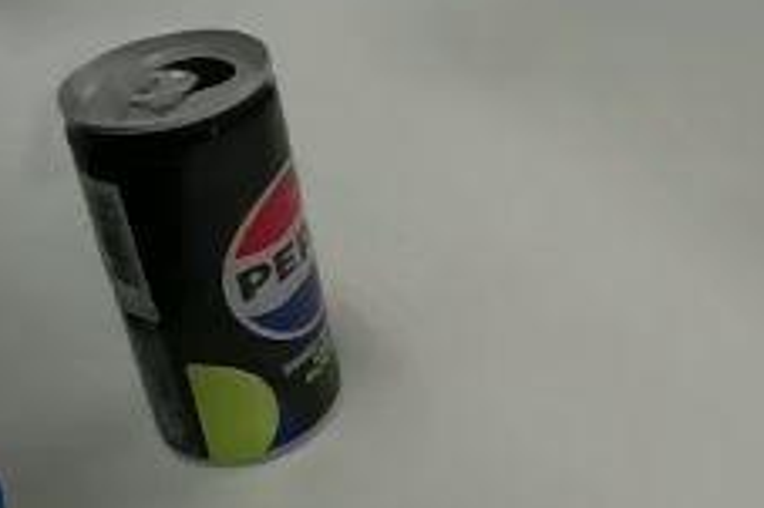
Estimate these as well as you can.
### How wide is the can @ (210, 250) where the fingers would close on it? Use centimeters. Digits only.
5.0

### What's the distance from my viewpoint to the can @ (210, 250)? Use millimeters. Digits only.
316

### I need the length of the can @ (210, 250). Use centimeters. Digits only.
11.4

